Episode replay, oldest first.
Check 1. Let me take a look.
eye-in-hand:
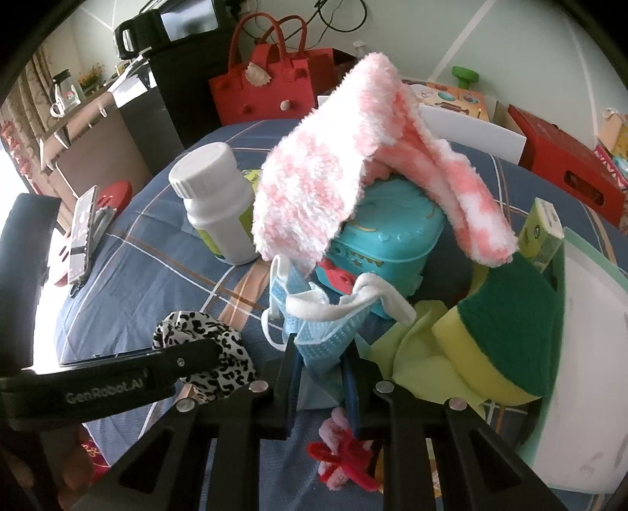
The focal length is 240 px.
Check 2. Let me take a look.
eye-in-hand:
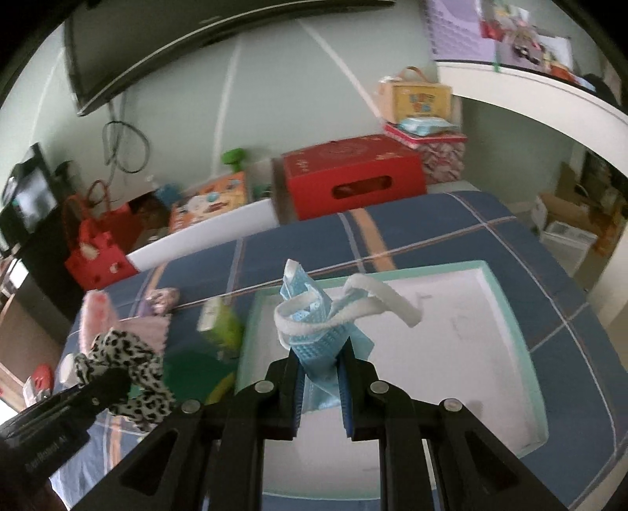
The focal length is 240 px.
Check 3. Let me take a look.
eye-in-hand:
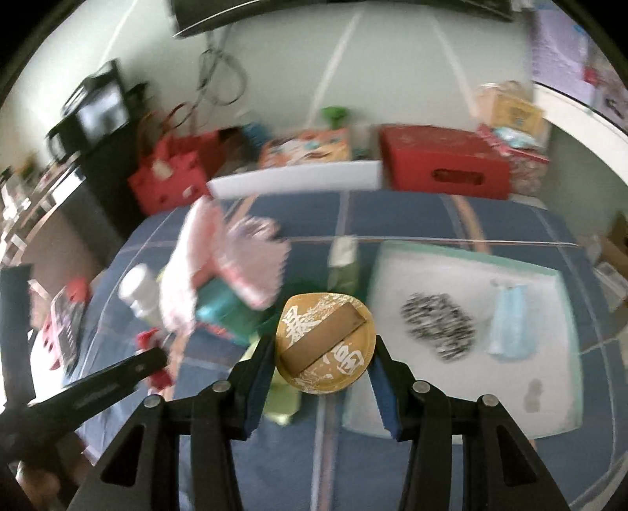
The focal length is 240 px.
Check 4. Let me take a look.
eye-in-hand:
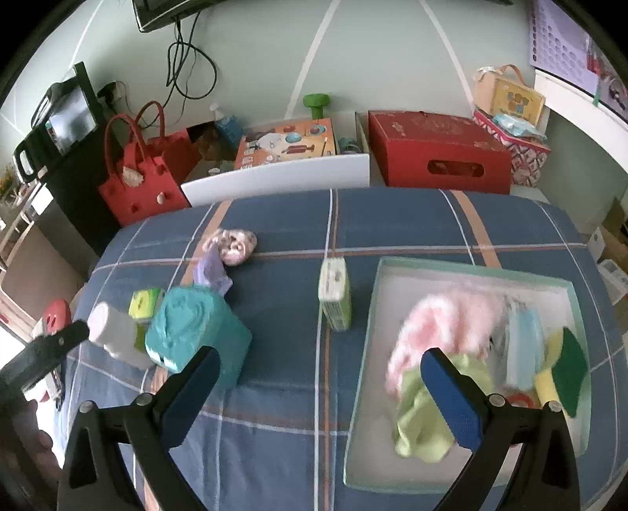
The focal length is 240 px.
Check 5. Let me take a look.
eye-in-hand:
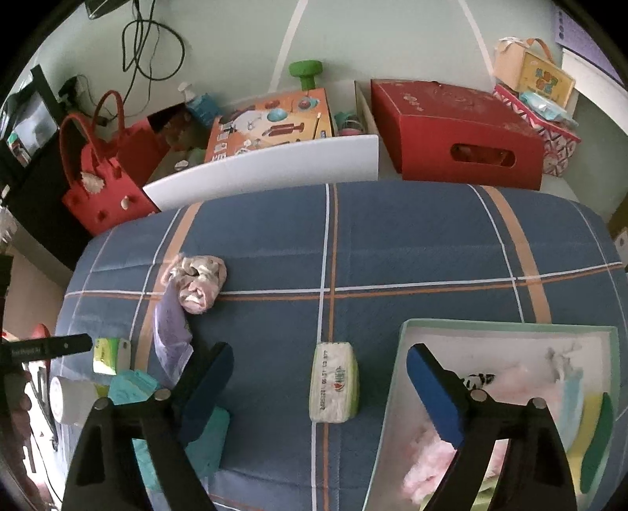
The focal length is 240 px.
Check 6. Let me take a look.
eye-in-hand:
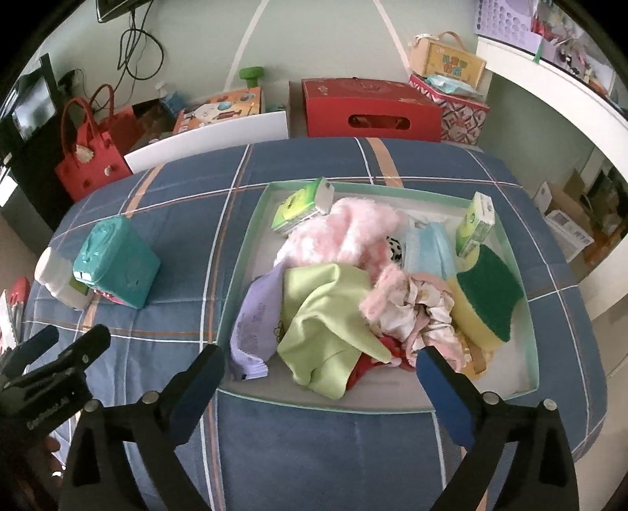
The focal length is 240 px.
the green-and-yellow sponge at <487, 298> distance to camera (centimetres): 16.5
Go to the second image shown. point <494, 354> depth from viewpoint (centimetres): 19.9
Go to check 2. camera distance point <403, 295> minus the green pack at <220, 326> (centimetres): 3.7
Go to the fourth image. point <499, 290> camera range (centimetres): 23.7
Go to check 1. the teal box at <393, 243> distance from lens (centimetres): 9.7
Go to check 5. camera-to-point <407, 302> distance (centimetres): 20.2
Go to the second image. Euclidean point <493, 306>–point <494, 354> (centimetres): 6.0
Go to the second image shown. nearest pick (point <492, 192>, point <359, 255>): point <359, 255>
